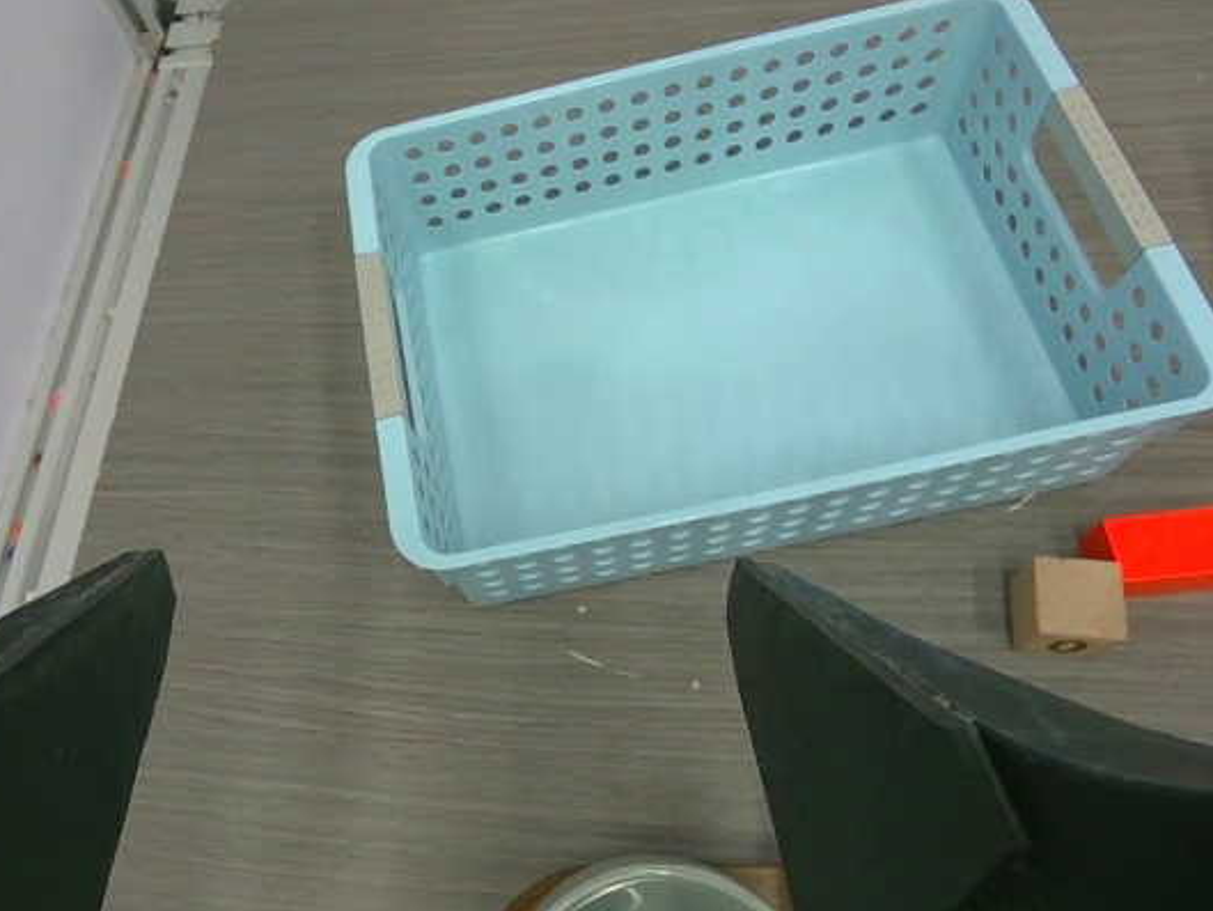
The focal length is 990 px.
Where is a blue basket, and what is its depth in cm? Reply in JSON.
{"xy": [750, 329], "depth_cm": 45.8}
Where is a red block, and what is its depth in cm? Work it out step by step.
Pixel: (1182, 551)
Edges: (1170, 513), (1178, 591)
Span in pixels = sqrt((1178 - 1170)**2 + (591 - 513)**2) = 78 px
Real span ~ 2.9 cm
Distance from the camera = focal length * real span / span in pixels = 990 * 2.9 / 78 = 36.8 cm
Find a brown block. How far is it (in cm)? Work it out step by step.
Pixel: (1067, 590)
Edges: (1069, 558), (1069, 652)
Span in pixels = 652 - 558 = 94 px
Real span ~ 3.4 cm
Distance from the camera = focal length * real span / span in pixels = 990 * 3.4 / 94 = 35.8 cm
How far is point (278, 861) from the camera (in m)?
0.398
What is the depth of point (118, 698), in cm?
12.8
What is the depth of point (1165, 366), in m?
0.353
